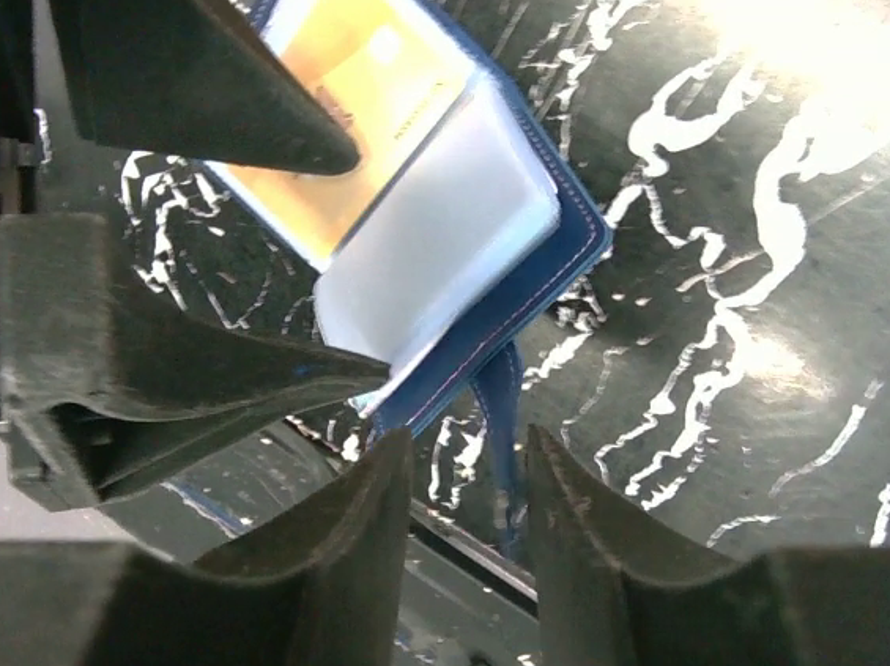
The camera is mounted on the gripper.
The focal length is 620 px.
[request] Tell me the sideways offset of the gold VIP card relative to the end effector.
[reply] left: 1.4 inches
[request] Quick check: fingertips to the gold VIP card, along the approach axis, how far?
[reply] 4.7 inches
